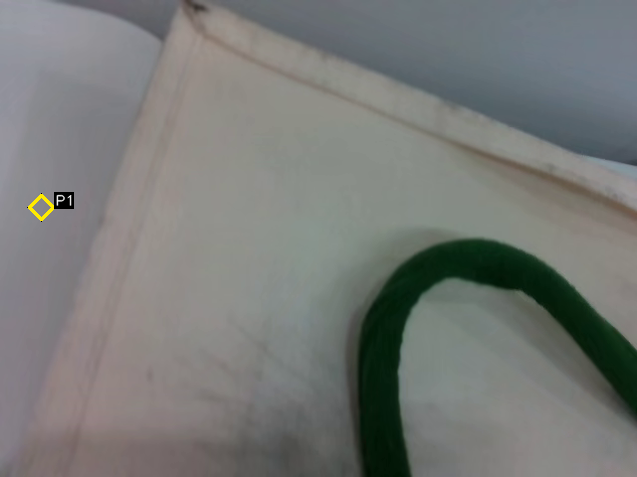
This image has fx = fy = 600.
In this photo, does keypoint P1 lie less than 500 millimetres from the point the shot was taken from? yes
